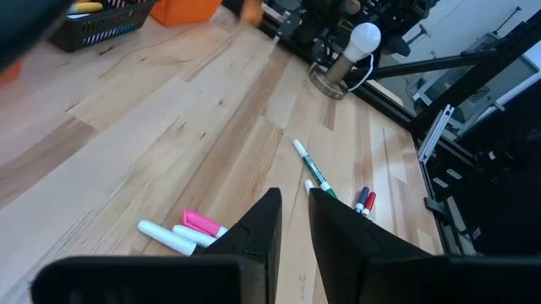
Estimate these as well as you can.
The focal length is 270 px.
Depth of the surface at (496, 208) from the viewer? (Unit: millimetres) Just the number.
1008
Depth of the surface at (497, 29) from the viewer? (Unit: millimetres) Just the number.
3708
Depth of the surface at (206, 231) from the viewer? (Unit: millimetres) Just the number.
251
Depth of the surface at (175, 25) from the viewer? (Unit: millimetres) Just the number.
459
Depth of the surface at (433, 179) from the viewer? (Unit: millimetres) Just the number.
752
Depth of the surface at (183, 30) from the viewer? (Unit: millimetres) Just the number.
463
